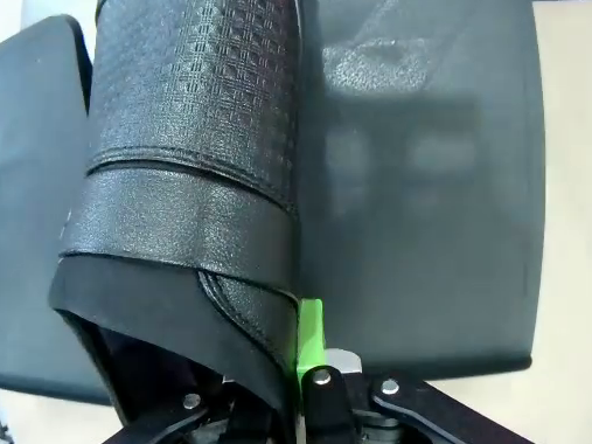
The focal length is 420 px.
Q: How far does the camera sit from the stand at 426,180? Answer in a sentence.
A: The distance from the camera to the stand at 426,180 comes out to 19.3 cm.
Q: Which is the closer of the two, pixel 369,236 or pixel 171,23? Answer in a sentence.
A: Measured from the camera, the closer of pixel 369,236 and pixel 171,23 is pixel 171,23.
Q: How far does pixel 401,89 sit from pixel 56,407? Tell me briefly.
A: The distance of pixel 56,407 from pixel 401,89 is about 41.4 cm.
